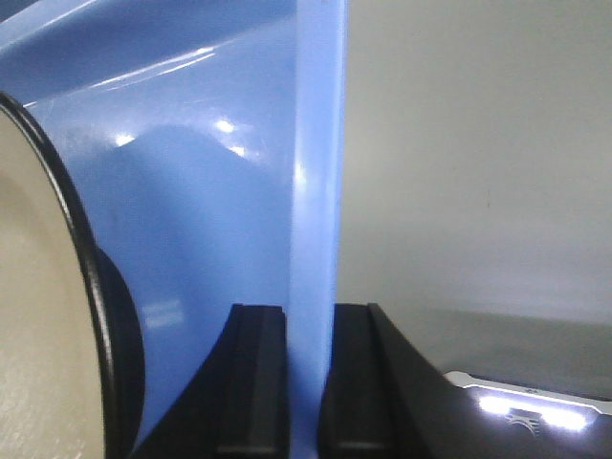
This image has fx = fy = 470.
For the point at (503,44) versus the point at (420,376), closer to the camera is the point at (420,376).
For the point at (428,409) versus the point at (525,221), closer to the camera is the point at (428,409).
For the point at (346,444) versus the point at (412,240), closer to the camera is the point at (346,444).
